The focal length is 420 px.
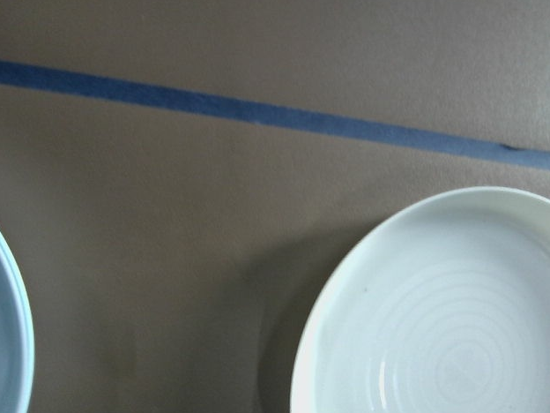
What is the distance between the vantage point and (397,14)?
218mm

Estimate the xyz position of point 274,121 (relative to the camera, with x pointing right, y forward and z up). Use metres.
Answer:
(0.000, 0.207, 0.042)

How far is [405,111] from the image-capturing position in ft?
0.728

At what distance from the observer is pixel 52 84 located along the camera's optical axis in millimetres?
181

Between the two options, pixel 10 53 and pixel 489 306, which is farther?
pixel 489 306

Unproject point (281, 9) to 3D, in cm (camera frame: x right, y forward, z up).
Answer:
(0.3, 20.4, 9.6)

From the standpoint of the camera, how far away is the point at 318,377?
20.1cm

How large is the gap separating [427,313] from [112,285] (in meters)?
0.157

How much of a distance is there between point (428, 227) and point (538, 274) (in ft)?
0.246

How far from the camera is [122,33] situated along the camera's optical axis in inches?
7.37

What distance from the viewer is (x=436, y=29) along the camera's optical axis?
0.223 meters

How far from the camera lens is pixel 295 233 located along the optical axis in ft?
0.682

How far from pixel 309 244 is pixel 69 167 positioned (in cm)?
11.7

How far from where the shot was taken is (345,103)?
0.213 m

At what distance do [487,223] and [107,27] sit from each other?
208mm

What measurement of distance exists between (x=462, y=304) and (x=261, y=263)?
110mm

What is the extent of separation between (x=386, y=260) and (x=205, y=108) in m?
0.116

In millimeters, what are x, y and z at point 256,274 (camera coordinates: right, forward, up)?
(-9, 203, -33)

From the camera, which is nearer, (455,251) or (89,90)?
(89,90)

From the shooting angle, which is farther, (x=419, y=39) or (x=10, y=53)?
(x=419, y=39)

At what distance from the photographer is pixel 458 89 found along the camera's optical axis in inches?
9.01
